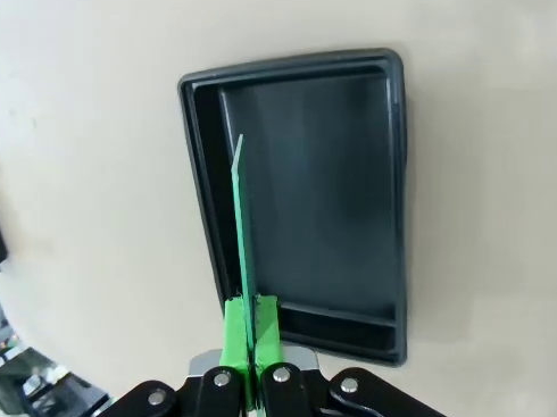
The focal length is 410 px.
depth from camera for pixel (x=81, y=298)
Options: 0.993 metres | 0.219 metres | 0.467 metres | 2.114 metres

0.467 metres

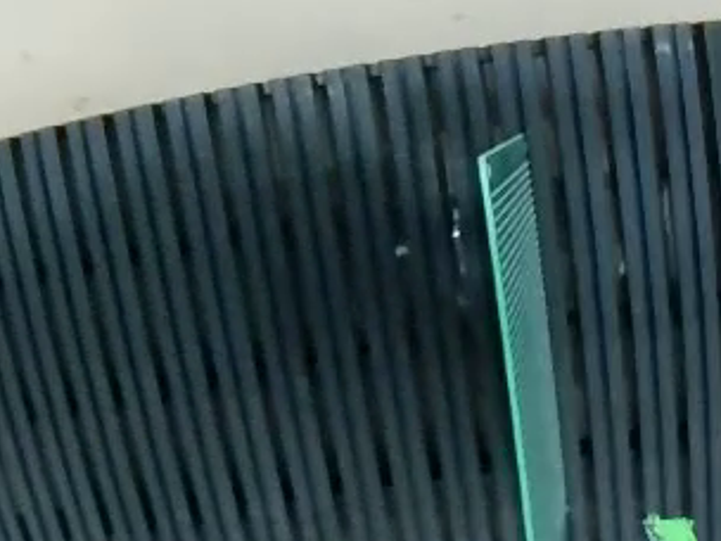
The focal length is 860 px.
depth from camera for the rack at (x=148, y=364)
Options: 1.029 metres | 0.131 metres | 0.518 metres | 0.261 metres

0.261 metres

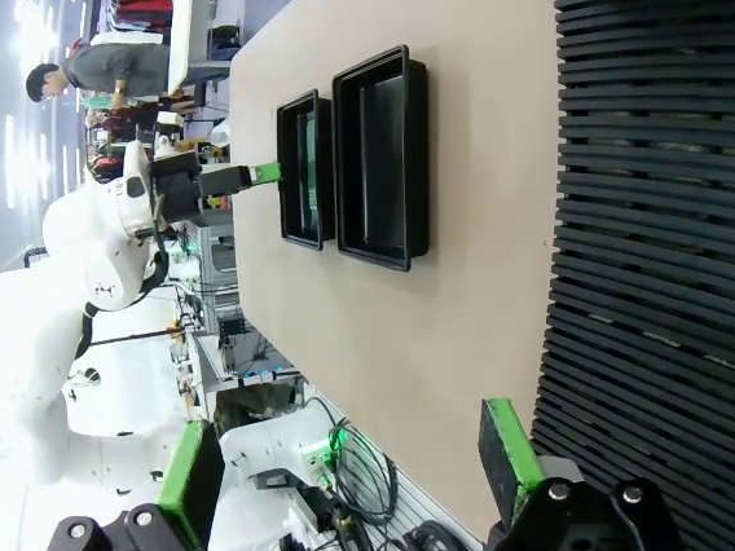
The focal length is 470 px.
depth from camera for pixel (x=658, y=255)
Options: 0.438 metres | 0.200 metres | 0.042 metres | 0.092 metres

0.200 metres

